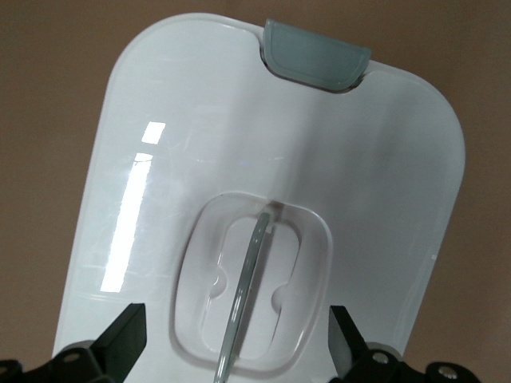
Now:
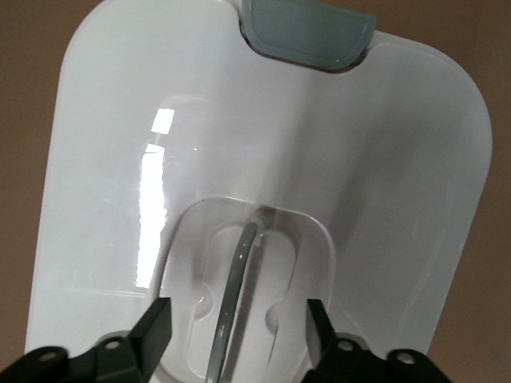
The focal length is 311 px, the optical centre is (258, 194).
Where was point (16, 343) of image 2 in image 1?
[31, 330]
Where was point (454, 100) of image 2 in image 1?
[433, 120]
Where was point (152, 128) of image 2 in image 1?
[183, 132]
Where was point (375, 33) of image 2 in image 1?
[370, 62]
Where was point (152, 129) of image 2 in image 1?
[183, 133]
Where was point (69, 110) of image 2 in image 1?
[114, 115]
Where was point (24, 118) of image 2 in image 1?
[56, 121]
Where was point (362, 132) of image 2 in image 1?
[358, 142]
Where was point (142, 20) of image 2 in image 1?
[180, 44]
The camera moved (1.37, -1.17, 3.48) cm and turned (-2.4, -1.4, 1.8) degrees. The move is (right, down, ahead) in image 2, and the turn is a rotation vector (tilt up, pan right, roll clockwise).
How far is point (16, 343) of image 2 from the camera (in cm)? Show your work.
Same point in image 1: (31, 330)
Lens distortion: small
With the camera's turn undone = (31, 330) rotated by (2.4, 1.4, -1.8) degrees = (50, 319)
Disparity in x = 50 - 16 = 34 px
Pixels from centre = 50 - 258 = -208 px
Depth = (focal length · move right - pixels from centre · move ahead) / disparity = (311 · 1.37 - (-208) · 3.48) / 34 = (426.07 - (-723.84)) / 34 = 1149.91 / 34 = 33.8 cm
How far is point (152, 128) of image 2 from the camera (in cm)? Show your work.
Same point in image 1: (183, 132)
Lens distortion: small
With the camera's turn undone = (183, 132) rotated by (2.4, 1.4, -1.8) degrees = (188, 121)
Disparity in x = 188 - 152 = 36 px
Pixels from centre = 188 - 258 = -70 px
Depth = (focal length · move right - pixels from centre · move ahead) / disparity = (311 · 1.37 - (-70) · 3.48) / 36 = (426.07 - (-243.6)) / 36 = 669.67 / 36 = 18.6 cm
